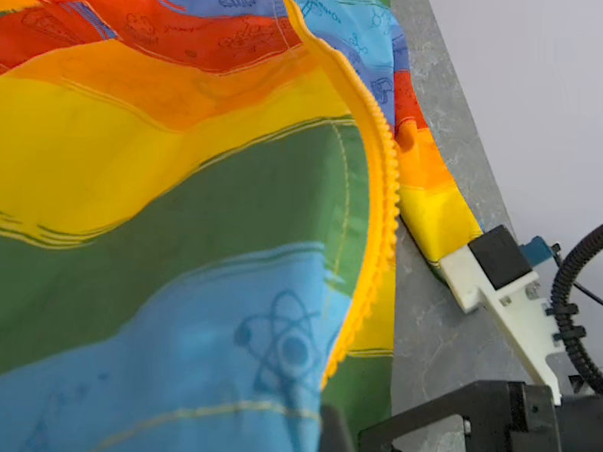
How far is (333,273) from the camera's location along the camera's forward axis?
0.340ft

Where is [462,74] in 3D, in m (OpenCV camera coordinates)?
(0.221, -0.197, 0.697)

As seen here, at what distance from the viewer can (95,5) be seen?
0.227 metres

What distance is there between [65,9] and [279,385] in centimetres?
19.6

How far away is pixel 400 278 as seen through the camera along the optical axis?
0.427 metres

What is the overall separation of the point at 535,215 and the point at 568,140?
9.7 cm

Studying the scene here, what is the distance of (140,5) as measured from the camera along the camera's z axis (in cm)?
25.0

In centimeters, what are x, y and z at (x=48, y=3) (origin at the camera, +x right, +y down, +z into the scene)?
(-10.9, -9.0, 21.0)

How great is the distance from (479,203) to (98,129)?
0.509 metres

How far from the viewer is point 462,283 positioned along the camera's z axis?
1.052 feet

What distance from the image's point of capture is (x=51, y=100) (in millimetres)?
159

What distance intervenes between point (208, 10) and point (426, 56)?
392 millimetres

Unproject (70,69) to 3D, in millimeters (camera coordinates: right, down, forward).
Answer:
(-79, -50, 169)

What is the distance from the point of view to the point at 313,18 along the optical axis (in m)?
0.391

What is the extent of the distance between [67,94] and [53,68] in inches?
0.49

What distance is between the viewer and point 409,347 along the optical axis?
41.1cm

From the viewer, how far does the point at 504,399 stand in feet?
0.908
